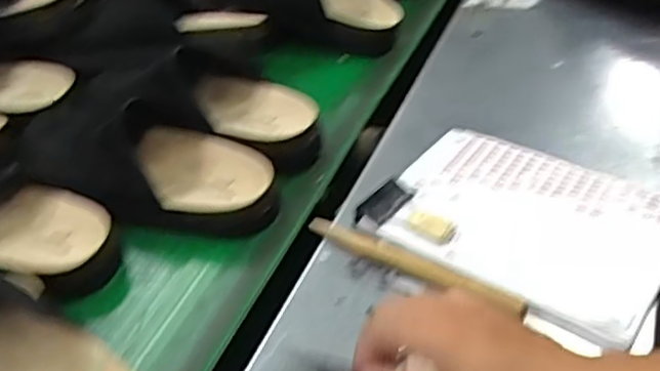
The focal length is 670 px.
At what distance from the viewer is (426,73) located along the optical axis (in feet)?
2.311

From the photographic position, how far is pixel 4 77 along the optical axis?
0.719m

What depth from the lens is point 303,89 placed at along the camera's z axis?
29.93 inches

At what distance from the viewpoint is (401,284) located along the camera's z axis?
48.6cm

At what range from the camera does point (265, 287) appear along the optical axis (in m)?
0.527

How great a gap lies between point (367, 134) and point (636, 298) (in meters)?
0.300

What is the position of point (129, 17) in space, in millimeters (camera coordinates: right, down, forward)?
(-218, -183, 728)

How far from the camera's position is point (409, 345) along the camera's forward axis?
337 mm

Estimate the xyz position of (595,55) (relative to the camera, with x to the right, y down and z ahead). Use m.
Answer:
(0.282, -0.137, 0.709)

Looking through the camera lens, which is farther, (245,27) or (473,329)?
(245,27)

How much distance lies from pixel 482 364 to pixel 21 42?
63.3 cm

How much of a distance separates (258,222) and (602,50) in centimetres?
41.2

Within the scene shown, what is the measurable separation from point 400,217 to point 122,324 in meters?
0.231

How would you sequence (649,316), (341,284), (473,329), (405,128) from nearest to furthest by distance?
(473,329), (649,316), (341,284), (405,128)

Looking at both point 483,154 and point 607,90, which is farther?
point 607,90

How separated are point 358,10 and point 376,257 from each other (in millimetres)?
368

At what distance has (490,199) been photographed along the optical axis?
1.810 ft

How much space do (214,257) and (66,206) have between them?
134mm

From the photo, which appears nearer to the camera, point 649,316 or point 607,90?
point 649,316

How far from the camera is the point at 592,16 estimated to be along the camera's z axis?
763 millimetres

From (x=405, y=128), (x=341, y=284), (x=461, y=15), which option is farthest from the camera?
(x=461, y=15)

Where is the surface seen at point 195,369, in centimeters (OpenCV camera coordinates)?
(-9.7, 13.3, 48.2)

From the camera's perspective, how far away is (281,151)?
60.6 centimetres
